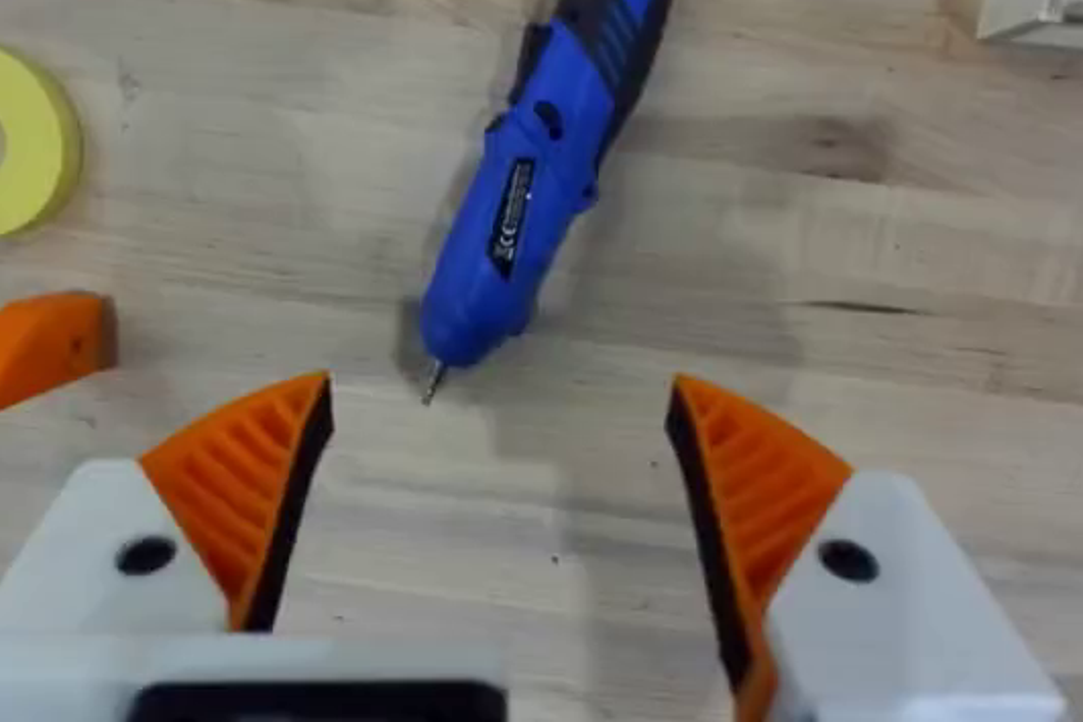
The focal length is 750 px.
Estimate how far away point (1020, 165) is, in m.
0.345
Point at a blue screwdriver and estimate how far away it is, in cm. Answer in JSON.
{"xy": [593, 49], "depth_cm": 30.6}
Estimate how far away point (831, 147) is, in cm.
34.6
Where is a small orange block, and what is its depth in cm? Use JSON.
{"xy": [45, 342], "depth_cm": 32.4}
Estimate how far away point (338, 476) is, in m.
0.379
